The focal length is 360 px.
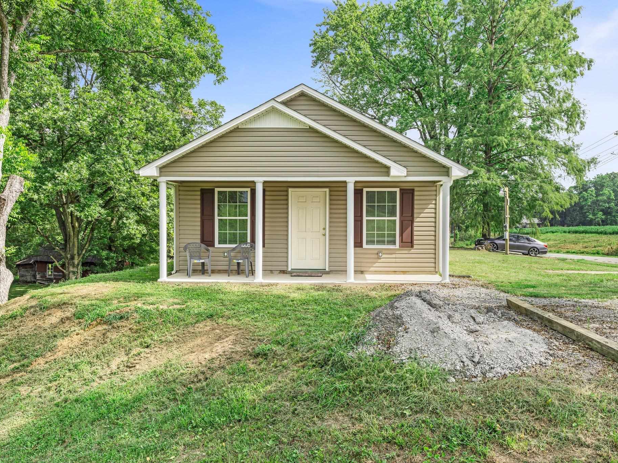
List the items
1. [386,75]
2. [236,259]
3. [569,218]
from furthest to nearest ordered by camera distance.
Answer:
[569,218], [386,75], [236,259]

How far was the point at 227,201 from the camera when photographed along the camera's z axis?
10.0 meters

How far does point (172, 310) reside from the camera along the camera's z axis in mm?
6335

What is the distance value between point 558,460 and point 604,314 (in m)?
3.93

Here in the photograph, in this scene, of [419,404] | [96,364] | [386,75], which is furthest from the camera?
[386,75]

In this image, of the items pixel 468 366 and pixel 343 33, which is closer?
pixel 468 366

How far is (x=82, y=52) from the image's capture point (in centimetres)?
1252

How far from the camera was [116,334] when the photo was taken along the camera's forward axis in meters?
5.64

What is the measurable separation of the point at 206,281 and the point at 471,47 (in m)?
22.3

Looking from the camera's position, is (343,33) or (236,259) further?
(343,33)

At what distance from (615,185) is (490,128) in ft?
218

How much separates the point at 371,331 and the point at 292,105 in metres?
7.30

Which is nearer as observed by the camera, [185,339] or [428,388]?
[428,388]

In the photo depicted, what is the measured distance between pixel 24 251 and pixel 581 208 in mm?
72990

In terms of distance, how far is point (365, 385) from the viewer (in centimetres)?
349

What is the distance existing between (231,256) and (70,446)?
614 cm

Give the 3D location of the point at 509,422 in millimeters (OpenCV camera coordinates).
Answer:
(1585, 1510, 2806)

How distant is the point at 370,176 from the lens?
8476 mm

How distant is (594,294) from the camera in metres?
6.90

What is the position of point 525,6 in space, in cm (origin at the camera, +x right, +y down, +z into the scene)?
(1305, -1361, 2137)

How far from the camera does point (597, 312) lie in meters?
5.34

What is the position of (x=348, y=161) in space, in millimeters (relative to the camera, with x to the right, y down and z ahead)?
(931, -1659, 8484)

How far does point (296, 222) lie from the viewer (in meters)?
9.93
